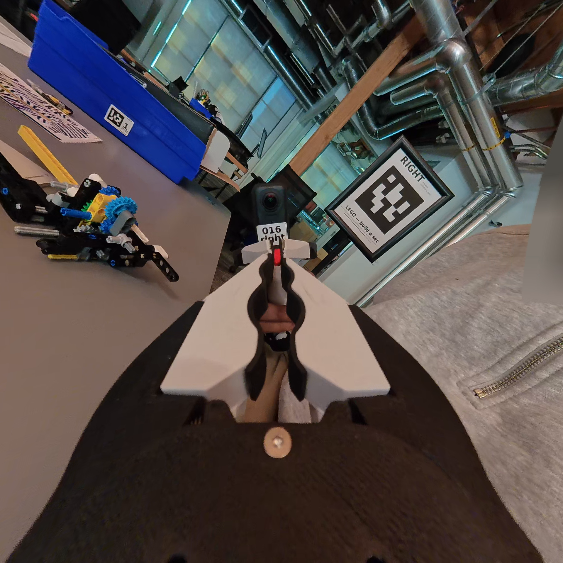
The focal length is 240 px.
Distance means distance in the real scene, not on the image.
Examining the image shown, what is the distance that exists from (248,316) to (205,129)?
54.5 cm

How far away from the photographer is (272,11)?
3925mm

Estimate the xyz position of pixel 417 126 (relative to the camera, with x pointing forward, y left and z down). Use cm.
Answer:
(349.6, -202.0, -228.9)

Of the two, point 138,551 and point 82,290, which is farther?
point 82,290

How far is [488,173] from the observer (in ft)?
8.30

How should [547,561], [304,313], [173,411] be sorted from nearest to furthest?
[173,411]
[304,313]
[547,561]

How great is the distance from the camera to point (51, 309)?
0.14 meters

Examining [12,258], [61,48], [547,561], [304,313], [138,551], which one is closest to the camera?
[138,551]

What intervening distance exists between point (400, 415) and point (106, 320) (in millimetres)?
183

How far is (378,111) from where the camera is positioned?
3.56m

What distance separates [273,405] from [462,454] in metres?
0.20

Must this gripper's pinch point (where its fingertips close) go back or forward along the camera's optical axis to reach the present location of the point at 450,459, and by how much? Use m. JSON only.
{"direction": "back", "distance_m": 0.101}

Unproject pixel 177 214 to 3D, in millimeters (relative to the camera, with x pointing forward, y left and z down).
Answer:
(389, 171, -111)

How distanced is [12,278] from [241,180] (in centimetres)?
528.6

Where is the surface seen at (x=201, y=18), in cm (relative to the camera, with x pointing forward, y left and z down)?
(495.1, 168.1, -550.3)

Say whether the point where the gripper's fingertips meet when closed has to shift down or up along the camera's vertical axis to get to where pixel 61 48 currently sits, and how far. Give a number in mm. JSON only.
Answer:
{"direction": "up", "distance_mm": 352}

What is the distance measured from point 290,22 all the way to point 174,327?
588.7 cm

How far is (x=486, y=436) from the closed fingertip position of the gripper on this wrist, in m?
0.18

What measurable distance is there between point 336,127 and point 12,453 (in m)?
3.15

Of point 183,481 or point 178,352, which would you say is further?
point 178,352

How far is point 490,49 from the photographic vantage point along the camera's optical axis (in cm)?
243.6

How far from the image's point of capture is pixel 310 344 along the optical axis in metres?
0.08

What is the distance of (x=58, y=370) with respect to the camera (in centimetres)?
12.3

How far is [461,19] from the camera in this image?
2145 millimetres

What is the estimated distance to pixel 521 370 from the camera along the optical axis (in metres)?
0.18

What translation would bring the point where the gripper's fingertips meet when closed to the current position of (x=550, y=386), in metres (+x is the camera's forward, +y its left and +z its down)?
(0.008, -0.183, 0.086)

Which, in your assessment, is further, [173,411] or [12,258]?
[12,258]
